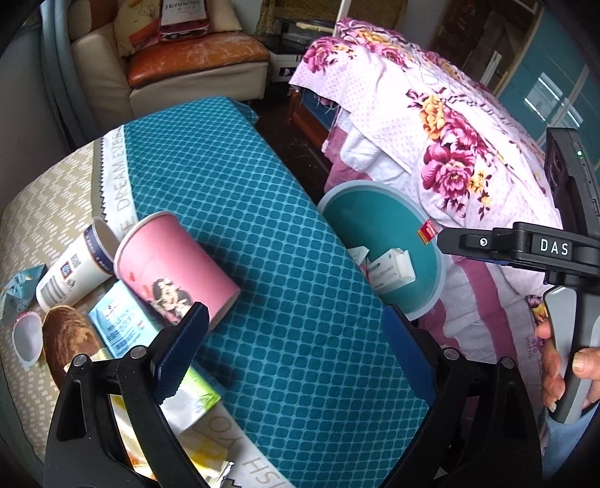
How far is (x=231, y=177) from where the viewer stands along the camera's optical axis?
0.258 m

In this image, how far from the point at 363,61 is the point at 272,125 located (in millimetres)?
748

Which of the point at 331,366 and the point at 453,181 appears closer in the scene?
the point at 331,366

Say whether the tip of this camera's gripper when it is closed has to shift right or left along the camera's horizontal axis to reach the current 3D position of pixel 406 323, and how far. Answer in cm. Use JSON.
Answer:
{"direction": "right", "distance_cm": 4.9}

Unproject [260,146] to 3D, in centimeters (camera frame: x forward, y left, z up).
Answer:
(28.5, 4.3, 13.0)

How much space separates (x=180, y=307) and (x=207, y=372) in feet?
0.212

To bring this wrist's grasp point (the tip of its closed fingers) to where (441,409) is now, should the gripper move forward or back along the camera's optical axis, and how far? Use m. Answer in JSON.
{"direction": "back", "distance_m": 0.089}

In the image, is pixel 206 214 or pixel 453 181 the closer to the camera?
pixel 206 214

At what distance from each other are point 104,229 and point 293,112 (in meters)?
0.878

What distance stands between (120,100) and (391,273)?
1.111m

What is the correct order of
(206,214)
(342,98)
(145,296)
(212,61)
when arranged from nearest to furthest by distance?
(145,296), (206,214), (342,98), (212,61)

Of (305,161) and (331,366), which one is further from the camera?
(305,161)

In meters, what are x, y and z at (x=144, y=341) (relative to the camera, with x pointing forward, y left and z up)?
(0.131, 0.108, -0.070)

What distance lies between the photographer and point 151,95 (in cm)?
66.7

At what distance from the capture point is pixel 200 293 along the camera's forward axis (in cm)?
14.0

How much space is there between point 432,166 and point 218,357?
1.479 feet

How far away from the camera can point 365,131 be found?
0.458 m

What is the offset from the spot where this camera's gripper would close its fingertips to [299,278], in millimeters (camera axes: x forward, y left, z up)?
(84, -6, 3)

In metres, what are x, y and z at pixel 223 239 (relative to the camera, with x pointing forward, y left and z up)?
(0.220, 0.068, 0.005)

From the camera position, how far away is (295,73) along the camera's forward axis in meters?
0.594

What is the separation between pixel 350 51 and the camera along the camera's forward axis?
44.8cm

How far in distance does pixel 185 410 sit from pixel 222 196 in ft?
0.690

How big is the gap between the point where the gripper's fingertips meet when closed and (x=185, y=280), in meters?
0.072

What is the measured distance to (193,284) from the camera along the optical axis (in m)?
0.141

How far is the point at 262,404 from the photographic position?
157 mm

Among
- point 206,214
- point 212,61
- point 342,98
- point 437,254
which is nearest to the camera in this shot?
point 206,214

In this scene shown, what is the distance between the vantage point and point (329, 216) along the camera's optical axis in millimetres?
379
